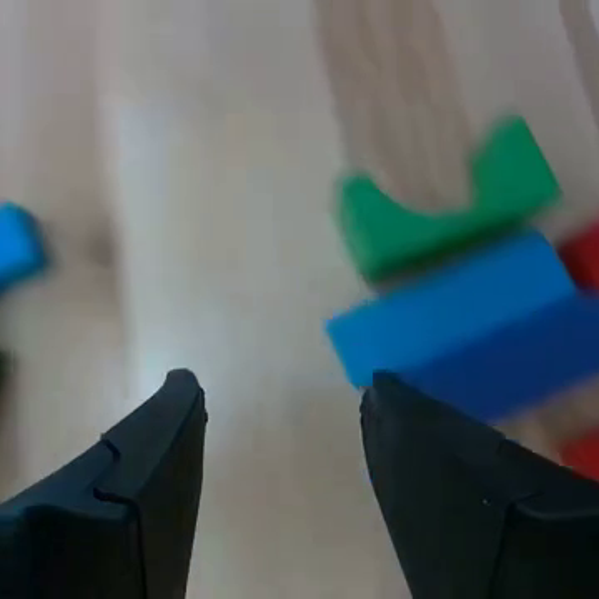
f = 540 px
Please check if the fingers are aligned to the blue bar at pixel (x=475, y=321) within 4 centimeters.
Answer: no
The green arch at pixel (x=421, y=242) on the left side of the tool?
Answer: no
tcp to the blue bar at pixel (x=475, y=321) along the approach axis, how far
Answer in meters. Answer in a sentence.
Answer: Along the tool axis, the blue bar at pixel (x=475, y=321) sits beyond the tool tip by 0.056 meters.
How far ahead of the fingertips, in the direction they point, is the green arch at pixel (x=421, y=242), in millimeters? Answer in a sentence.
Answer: In the gripper's forward direction, the gap from the tips to the green arch at pixel (x=421, y=242) measures 66 millimeters.
